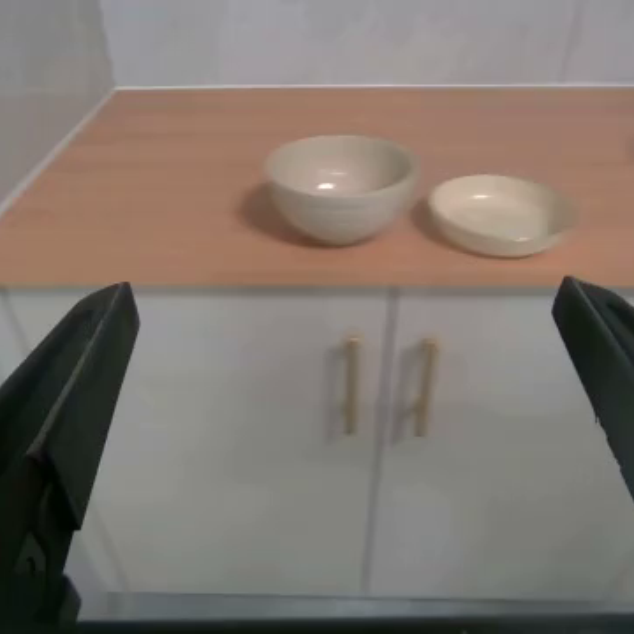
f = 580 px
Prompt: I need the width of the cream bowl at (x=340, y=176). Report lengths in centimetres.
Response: ~13 cm.

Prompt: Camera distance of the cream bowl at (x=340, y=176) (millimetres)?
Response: ~608 mm.

